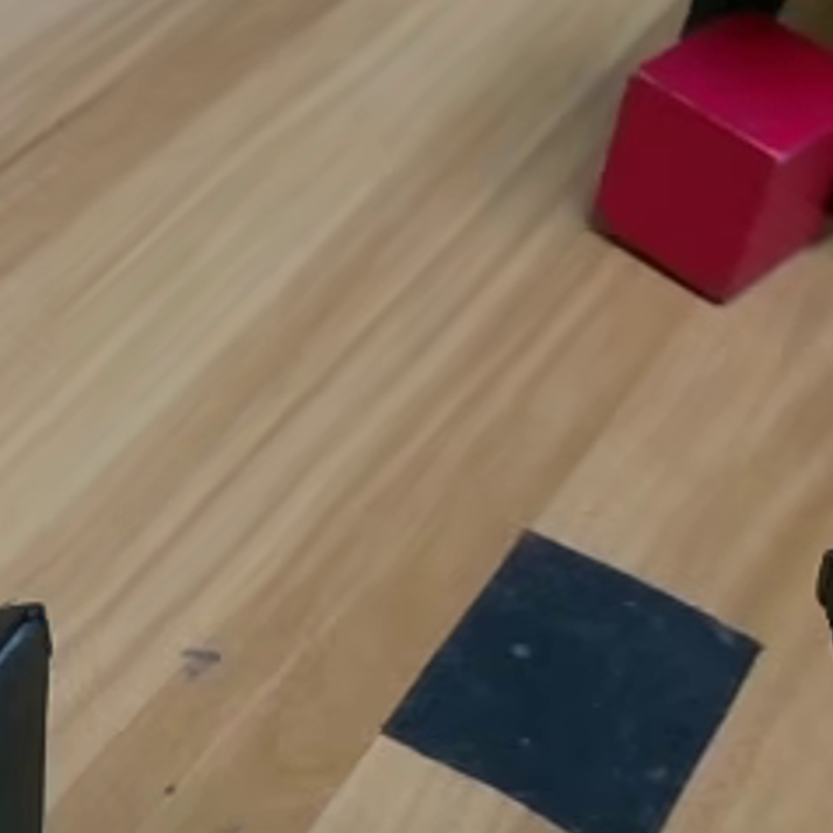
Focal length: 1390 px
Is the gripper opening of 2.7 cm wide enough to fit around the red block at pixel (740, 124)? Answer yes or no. No
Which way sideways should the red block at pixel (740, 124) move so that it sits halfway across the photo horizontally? left
